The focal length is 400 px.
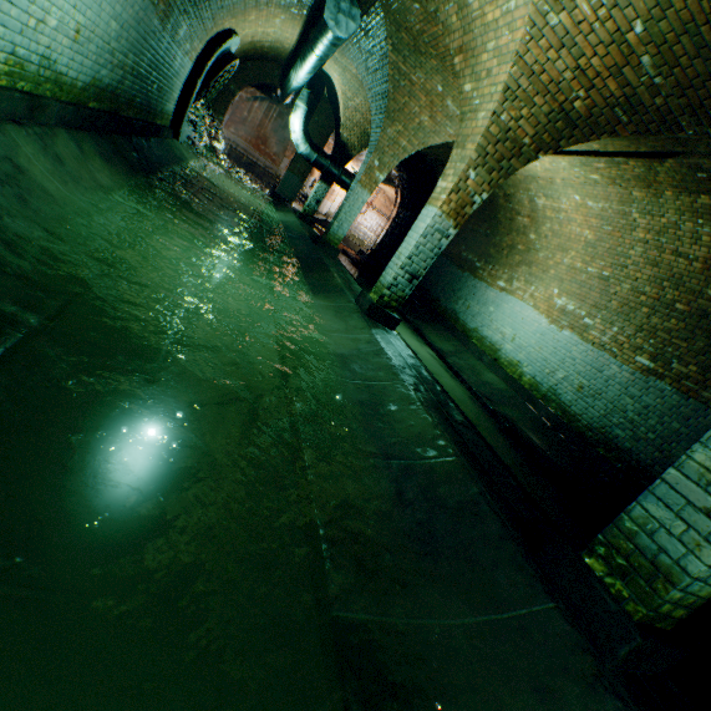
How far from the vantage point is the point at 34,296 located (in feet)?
7.82

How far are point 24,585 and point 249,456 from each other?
1.30m

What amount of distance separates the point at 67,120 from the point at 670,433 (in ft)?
32.4

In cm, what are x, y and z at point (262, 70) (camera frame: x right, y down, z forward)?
(-378, -1155, 1674)

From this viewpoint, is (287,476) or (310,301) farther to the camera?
(310,301)

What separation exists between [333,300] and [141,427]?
4.67 m

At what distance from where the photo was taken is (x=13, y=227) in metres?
2.84

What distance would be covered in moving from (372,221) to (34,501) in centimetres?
3621

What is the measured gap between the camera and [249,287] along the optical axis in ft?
18.5

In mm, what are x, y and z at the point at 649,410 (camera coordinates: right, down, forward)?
(5244, 985, 7020)

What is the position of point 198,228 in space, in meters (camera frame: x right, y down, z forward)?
(-2.61, -2.10, 6.76)

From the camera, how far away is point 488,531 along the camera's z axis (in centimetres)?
259

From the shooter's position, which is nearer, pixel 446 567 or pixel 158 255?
pixel 446 567

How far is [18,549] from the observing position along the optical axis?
1.36m

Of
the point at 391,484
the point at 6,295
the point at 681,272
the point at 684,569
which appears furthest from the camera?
the point at 681,272

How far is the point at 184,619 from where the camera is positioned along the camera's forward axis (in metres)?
1.47

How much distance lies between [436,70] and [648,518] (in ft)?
29.1

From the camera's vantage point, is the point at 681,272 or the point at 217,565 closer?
the point at 217,565

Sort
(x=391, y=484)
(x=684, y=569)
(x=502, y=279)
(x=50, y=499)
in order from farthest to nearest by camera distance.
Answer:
(x=502, y=279) → (x=391, y=484) → (x=684, y=569) → (x=50, y=499)

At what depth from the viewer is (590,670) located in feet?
6.13

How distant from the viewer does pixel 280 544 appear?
204cm

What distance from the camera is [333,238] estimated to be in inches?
422

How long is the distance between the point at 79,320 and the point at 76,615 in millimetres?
1983
